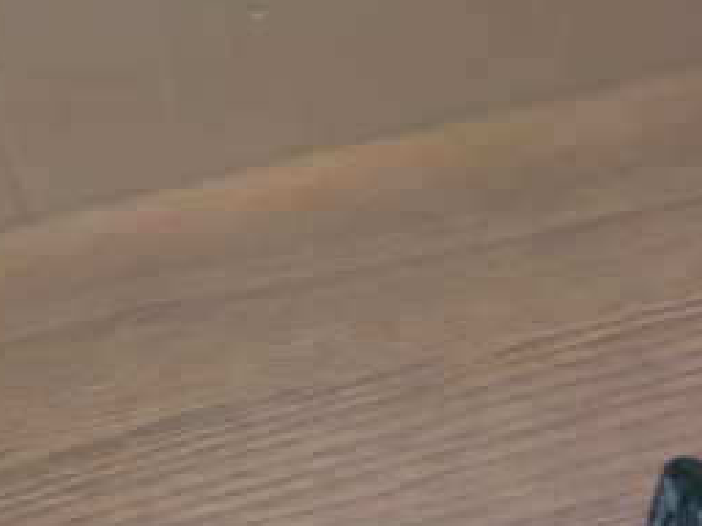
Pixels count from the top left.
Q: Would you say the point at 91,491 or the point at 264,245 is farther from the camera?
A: the point at 264,245
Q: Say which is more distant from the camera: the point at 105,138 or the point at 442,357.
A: the point at 105,138
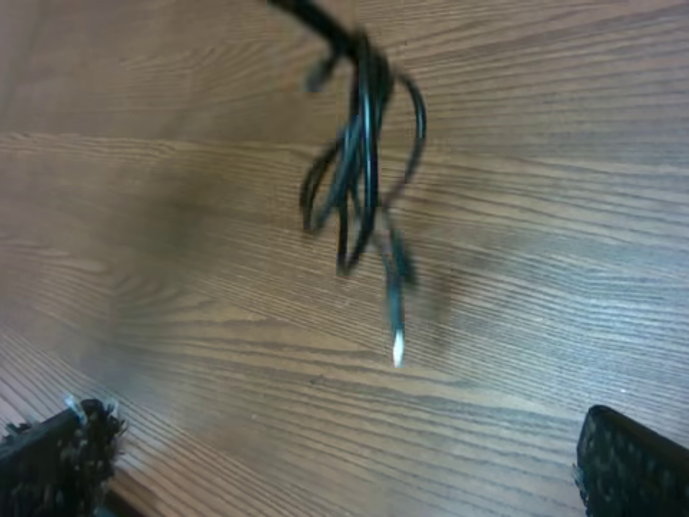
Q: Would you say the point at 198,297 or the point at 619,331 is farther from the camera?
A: the point at 198,297
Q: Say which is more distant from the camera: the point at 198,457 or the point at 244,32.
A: the point at 244,32
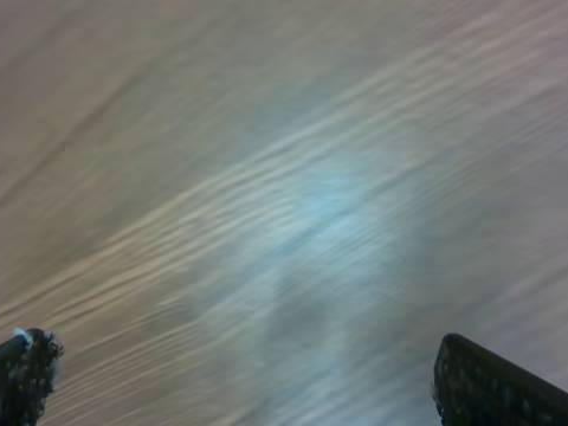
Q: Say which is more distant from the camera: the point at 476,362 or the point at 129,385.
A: the point at 129,385
